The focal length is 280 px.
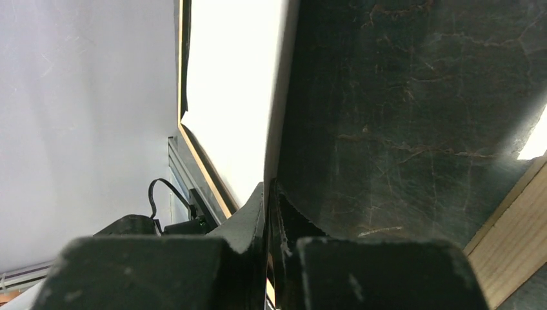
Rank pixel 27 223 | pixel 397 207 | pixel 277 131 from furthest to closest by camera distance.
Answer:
pixel 27 223, pixel 277 131, pixel 397 207

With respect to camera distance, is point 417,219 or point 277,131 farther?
point 277,131

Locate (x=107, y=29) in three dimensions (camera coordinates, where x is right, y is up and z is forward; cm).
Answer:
(-30.8, 23.7, 51.7)

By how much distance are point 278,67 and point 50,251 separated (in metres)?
0.725

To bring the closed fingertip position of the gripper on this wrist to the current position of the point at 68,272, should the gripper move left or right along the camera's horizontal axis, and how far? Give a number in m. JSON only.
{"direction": "left", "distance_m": 0.022}

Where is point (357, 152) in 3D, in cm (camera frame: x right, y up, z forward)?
(5.1, 0.2, 16.6)

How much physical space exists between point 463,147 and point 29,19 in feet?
2.083

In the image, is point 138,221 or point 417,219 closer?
point 417,219

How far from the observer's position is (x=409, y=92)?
0.133m

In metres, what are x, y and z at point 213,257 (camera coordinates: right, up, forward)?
(-0.007, -0.012, 0.033)

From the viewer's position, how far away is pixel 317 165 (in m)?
0.199

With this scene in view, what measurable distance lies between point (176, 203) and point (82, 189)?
0.666 ft

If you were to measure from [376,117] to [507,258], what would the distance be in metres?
0.084

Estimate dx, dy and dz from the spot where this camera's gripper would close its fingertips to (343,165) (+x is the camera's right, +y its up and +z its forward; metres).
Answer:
(0.047, 0.011, 0.028)

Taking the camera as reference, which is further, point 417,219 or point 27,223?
point 27,223

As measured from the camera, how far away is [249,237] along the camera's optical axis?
7.5 centimetres

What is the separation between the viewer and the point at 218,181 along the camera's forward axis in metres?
0.342

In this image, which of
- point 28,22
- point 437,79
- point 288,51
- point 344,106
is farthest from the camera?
point 28,22

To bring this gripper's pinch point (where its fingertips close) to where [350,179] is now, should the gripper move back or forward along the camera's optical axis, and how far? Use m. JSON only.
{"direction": "forward", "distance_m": 0.024}

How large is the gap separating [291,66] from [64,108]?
1.740 feet

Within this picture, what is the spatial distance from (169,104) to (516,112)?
0.630m

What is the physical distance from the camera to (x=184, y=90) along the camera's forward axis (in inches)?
16.82

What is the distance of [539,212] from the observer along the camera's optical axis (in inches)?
3.23

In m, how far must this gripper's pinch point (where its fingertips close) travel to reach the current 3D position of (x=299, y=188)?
0.076

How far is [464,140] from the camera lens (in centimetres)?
11.5

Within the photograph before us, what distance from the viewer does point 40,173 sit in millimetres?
562

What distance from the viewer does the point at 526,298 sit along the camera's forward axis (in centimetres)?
10.4
